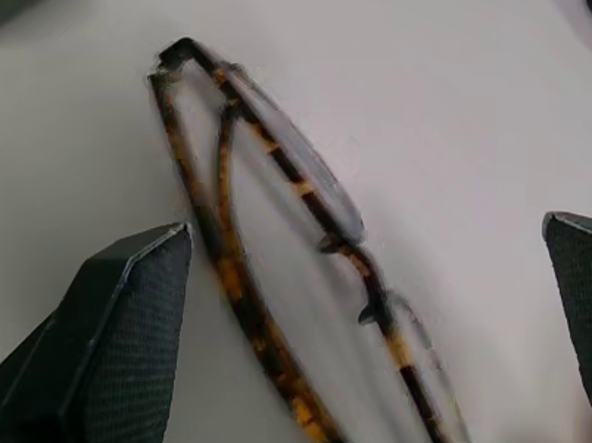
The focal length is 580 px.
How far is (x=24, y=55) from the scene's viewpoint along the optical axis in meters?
0.13

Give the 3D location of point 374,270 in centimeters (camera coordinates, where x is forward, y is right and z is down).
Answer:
(16.1, 2.2, 1.3)

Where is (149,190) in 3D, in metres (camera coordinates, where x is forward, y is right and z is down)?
(0.132, -0.033, -0.007)

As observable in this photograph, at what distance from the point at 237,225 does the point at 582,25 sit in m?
0.38

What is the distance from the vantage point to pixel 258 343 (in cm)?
13.3

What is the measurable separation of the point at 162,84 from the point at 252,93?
0.087ft

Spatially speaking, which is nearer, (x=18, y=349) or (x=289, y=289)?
(x=18, y=349)

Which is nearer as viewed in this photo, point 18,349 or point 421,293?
point 18,349

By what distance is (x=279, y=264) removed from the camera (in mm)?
147

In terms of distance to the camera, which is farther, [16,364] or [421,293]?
[421,293]

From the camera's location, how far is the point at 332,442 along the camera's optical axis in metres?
0.14

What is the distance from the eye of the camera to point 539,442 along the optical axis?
17.7 cm

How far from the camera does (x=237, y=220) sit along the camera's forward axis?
14.5cm

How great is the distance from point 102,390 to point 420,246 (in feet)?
0.43

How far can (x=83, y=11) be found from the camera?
0.461 ft

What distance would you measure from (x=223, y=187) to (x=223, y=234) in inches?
0.50

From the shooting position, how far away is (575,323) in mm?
90

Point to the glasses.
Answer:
[283, 239]
